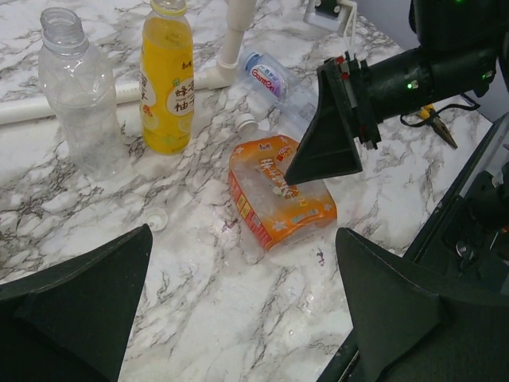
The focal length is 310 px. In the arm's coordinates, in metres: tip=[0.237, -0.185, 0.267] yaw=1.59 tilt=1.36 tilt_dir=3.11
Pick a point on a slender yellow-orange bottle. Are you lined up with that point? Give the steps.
Slender yellow-orange bottle: pixel (168, 79)
Where the gripper would land if lowered vertically: (200, 308)
Error right in the image ≈ -0.062 m
Error up in the image ≈ 0.201 m
Image right, in the arm's axes = (cos(yaw), sin(yaw)) = (cos(1.59), sin(1.59)) = (-0.019, 1.000)
Image up, in the arm's axes = (-sin(yaw), cos(yaw)) = (-1.000, -0.019)
Move = error right × image right + error up × image up = -0.062 × (-0.019, 1.000) + 0.201 × (-1.000, -0.019) = (-0.200, -0.066) m
New position = tip + move = (0.237, -0.185) + (-0.200, -0.066) = (0.037, -0.251) m
Length of the move = √((-0.200)² + (-0.066)²) = 0.211 m
Lined up (within 0.02 m)? 0.211 ≥ 0.02, so no
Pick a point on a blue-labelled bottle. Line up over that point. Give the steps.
Blue-labelled bottle: pixel (270, 76)
Where the gripper would land if lowered vertically: (200, 308)
Error right in the image ≈ 0.074 m
Error up in the image ≈ 0.338 m
Image right, in the arm's axes = (cos(yaw), sin(yaw)) = (cos(1.59), sin(1.59)) = (-0.019, 1.000)
Image up, in the arm's axes = (-sin(yaw), cos(yaw)) = (-1.000, -0.019)
Move = error right × image right + error up × image up = 0.074 × (-0.019, 1.000) + 0.338 × (-1.000, -0.019) = (-0.339, 0.068) m
New position = tip + move = (0.237, -0.185) + (-0.339, 0.068) = (-0.102, -0.117) m
Length of the move = √((-0.339)² + 0.068²) = 0.346 m
Lined up before moving (within 0.02 m)? 0.346 ≥ 0.02, so no
